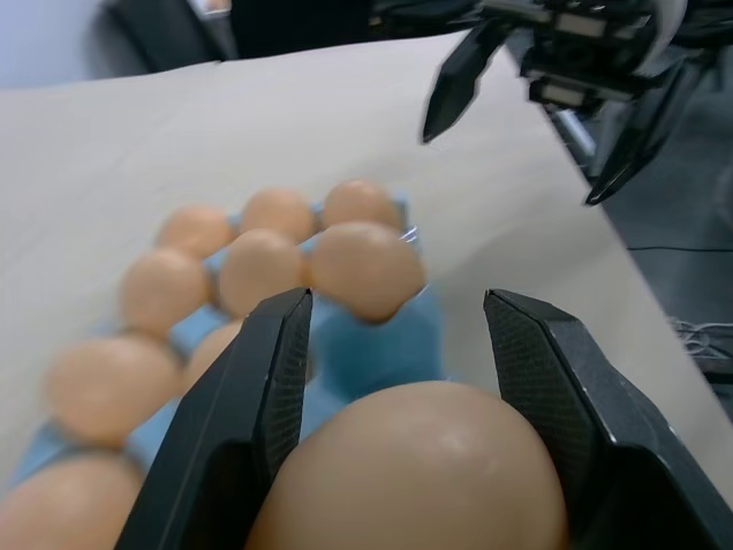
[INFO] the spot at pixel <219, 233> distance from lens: 0.238 meters
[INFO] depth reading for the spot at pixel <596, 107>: 0.213 meters
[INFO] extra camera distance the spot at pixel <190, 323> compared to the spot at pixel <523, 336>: 0.112 meters
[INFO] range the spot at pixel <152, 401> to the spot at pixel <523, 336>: 0.141 meters
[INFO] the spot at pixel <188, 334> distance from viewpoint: 0.190 meters
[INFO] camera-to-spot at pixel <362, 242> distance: 0.174 meters
